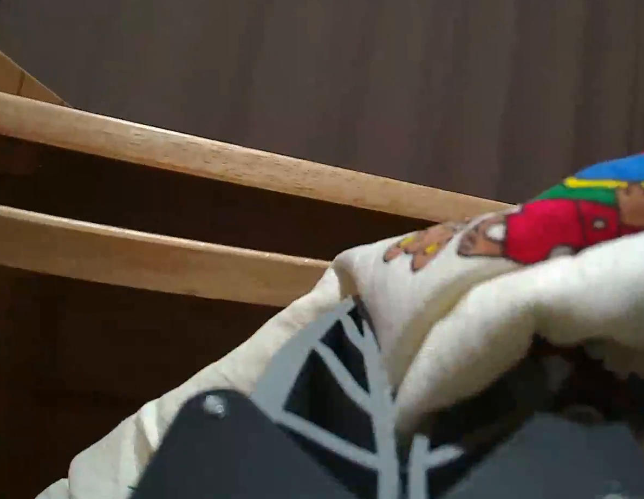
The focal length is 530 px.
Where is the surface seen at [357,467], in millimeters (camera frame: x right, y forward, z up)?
(5, 80, -32)

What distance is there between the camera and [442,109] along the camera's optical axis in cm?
110.2

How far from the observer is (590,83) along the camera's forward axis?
47.67 inches

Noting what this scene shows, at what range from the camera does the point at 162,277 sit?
16.9cm

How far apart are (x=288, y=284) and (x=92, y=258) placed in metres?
0.060

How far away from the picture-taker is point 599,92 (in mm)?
1213

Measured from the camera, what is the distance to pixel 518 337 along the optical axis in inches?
3.09

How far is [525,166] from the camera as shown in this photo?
1143mm

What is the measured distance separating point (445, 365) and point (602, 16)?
4.886 feet

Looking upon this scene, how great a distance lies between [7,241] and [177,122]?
0.873m

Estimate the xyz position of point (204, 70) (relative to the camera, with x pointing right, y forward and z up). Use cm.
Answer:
(-23.0, 98.8, 33.1)

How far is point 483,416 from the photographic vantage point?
84 millimetres

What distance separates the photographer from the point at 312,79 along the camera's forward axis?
1.042 meters

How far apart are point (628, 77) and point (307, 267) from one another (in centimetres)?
140.0

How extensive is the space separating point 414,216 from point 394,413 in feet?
0.457

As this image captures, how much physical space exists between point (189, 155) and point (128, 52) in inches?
34.33

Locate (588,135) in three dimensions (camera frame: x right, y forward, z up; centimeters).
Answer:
(65.6, 120.0, 26.9)

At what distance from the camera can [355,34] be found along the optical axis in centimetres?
106.3
